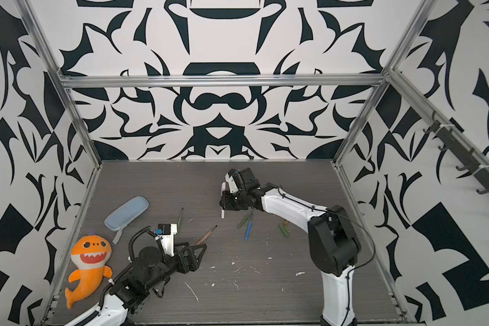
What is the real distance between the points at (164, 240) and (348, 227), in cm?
46.6
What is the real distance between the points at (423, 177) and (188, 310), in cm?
85.6
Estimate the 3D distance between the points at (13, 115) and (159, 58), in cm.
50.4
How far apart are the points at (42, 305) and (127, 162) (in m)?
0.68
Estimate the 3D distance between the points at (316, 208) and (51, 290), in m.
0.92
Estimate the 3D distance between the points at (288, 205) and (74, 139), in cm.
94.3
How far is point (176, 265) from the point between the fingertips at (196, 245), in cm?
10.8
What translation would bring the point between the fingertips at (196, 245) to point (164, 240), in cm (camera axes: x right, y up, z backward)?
-8.8, 2.8, 7.5
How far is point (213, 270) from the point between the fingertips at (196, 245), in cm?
16.0
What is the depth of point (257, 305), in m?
0.82
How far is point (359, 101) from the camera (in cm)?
105.4
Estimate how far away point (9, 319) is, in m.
0.72
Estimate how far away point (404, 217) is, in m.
0.87
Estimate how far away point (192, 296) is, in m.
0.84
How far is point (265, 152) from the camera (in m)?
1.27
